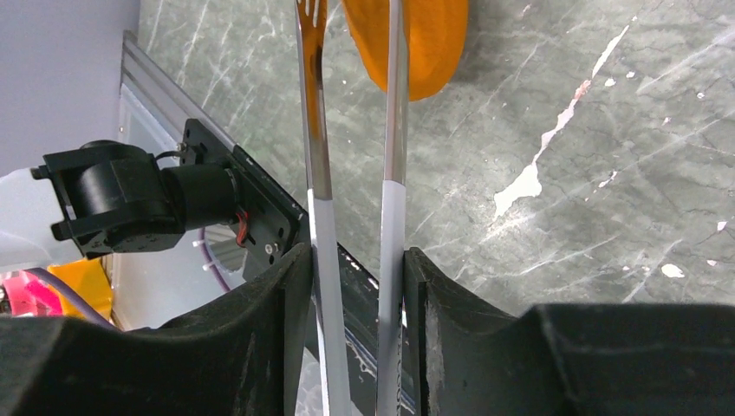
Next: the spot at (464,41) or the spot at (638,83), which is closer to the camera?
The spot at (638,83).
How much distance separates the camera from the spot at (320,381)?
35.9cm.
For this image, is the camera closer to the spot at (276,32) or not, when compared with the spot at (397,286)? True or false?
False.
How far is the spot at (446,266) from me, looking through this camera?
25.8cm.
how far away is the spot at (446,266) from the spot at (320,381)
19.1cm.
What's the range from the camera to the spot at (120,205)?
27.9cm.
